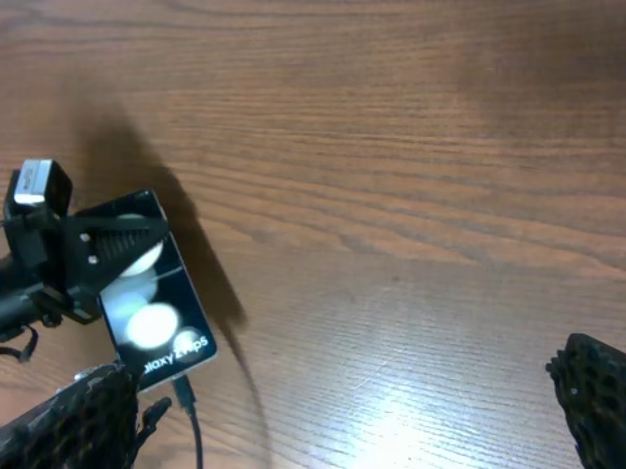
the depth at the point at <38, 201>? 13.9 in
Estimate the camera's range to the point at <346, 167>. 13.3 in
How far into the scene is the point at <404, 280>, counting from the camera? 12.3 in
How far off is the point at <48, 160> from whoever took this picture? 14.6 in
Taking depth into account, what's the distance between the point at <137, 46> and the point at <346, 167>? 10.6 in
